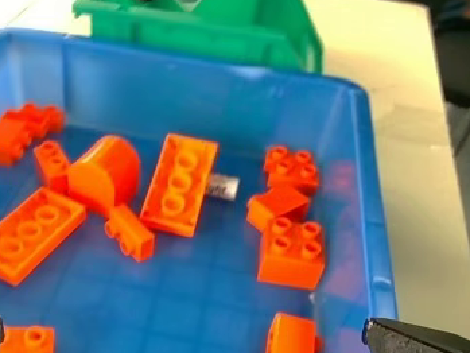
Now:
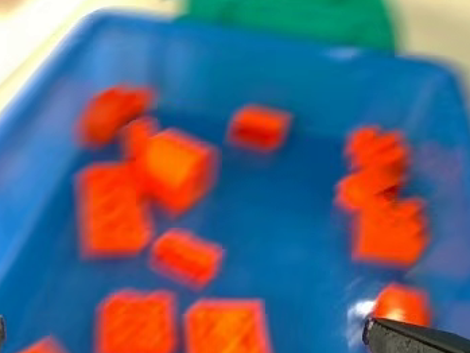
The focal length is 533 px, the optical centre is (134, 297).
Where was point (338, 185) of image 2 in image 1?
[244, 206]
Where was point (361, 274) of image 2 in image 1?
[258, 301]
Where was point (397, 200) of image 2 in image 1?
[301, 222]
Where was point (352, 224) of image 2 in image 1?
[255, 247]
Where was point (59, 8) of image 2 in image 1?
out of view
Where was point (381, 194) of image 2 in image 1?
[285, 216]
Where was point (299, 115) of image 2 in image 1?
[212, 134]
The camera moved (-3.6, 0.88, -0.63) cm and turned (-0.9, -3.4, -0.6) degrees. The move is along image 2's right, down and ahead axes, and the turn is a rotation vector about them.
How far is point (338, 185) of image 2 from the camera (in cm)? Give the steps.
Same point in image 1: (244, 206)
Lens distortion: small
Without the rotation = (244, 206) rotated by (0.9, 3.4, 0.6) degrees = (279, 197)
Parallax in x = 279 - 338 = -59 px
Pixels from centre = 279 - 134 = 145 px
Depth = (focal length × move right - pixels from centre × move ahead) / parallax = (533 × (-3.6) - 145 × (-0.63)) / (-59) = (-1918.8 - (-91.35)) / (-59) = -1827.45 / (-59) = 31.0 cm
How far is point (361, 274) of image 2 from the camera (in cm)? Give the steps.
Same point in image 1: (258, 301)
Lens distortion: small
Without the rotation = (258, 301) rotated by (0.9, 3.4, 0.6) degrees = (292, 294)
Parallax in x = 292 - 361 = -69 px
Pixels from centre = 292 - 134 = 158 px
Depth = (focal length × move right - pixels from centre × move ahead) / parallax = (533 × (-3.6) - 158 × (-0.63)) / (-69) = (-1918.8 - (-99.54)) / (-69) = -1819.26 / (-69) = 26.4 cm
